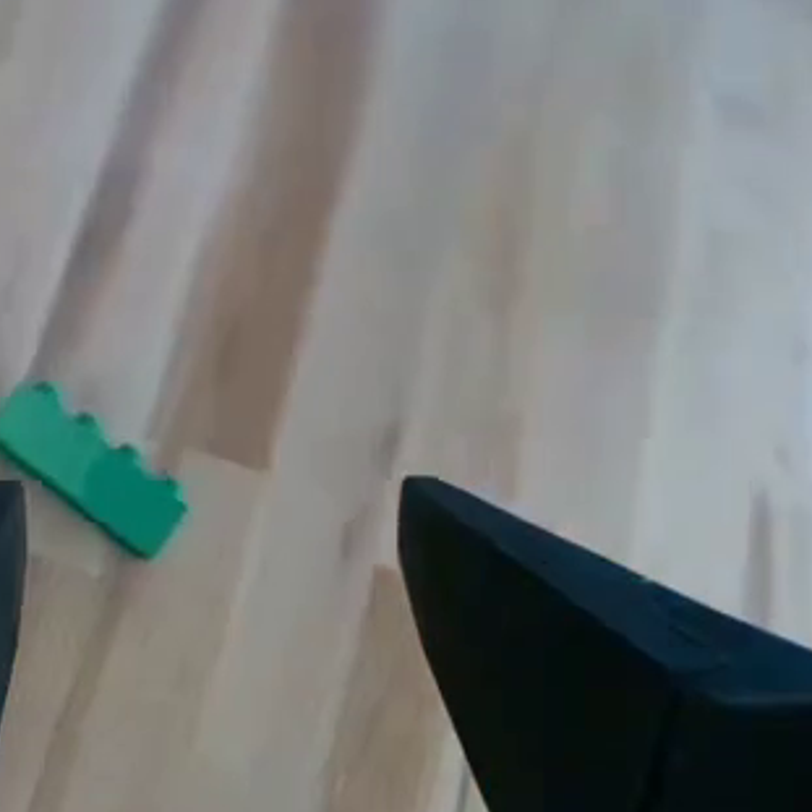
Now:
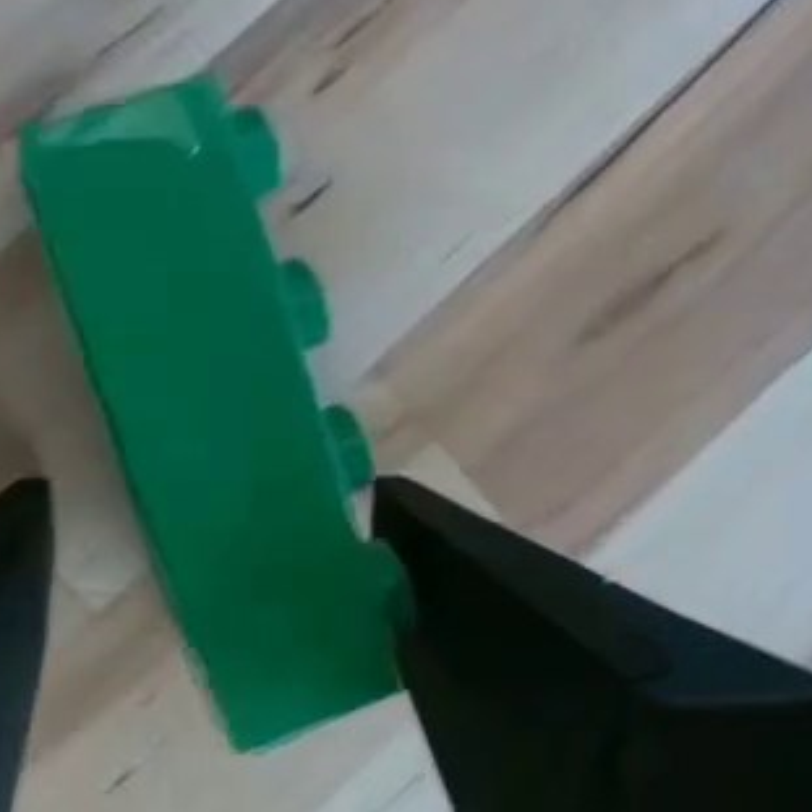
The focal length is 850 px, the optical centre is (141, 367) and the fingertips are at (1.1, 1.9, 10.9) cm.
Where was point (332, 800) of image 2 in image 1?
[224, 636]
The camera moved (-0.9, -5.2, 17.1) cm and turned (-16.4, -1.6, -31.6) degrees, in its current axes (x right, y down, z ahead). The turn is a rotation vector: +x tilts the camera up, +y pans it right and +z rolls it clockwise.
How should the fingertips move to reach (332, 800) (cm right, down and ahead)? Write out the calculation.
Same point in image 1: (224, 636)
Lens distortion: small
Without the rotation = (224, 636) rotated by (16.4, 1.6, 31.6) degrees = (160, 405)
Shift in y = 405 − 800 = -395 px
Pixels from centre = 405 − 367 = 38 px
Depth = (focal length × move down − pixels from centre × move ahead) / shift = (850 × (-5.2) − 38 × 17.1) / (-395) = (-4420 − 649.8) / (-395) = -5069.8 / (-395) = 12.8 cm
Right of the camera = (x − centre x) × depth / focal length = (332 − 141) × 12.8 / 850 = 2.9 cm
Down from the camera = (y − centre y) × depth / focal length = (800 − 367) × 12.8 / 850 = 6.5 cm
From the fingertips = (right, down, depth) − fingertips = (2.9, 6.5, 12.8) − (1.1, 1.9, 10.9) = (1.8, 4.6, 1.9) cm
Between the fingers? no
